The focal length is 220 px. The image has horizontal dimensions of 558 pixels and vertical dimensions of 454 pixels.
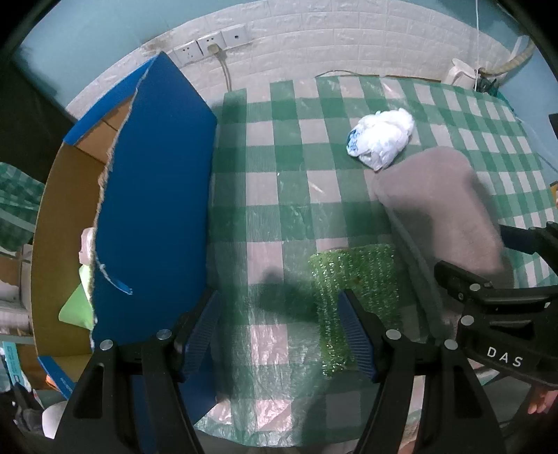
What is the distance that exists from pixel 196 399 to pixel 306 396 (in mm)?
90

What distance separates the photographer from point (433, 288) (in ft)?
0.413

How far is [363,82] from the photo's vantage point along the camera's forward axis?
0.686 ft

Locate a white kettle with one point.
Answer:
(462,72)

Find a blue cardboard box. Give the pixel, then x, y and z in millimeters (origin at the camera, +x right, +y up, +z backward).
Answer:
(157, 196), at (-77, 25, -120)

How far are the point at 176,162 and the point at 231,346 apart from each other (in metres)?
0.153

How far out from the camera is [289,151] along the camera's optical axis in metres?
0.208

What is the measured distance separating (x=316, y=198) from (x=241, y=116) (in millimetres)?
132

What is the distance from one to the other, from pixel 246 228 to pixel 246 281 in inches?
1.78

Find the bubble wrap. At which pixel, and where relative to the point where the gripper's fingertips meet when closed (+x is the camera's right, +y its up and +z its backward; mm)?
(365, 272), offset (73, 4, -34)

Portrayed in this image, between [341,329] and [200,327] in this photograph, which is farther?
[341,329]

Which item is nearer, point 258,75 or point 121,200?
point 121,200

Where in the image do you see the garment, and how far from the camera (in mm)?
(439, 210), 137 mm

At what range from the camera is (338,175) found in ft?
0.656

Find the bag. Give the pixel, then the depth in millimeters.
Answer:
[382, 138], 162 millimeters

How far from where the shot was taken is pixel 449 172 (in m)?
0.135

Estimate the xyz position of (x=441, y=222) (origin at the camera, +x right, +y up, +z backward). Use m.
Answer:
(0.131, 0.010, -0.134)

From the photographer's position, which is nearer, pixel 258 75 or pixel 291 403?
pixel 291 403

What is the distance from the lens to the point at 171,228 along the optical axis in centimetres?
13.4

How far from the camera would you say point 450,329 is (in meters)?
0.102

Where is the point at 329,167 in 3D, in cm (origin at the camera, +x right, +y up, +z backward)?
(5.2, 6.8, -20.2)

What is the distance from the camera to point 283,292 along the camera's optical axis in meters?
0.171
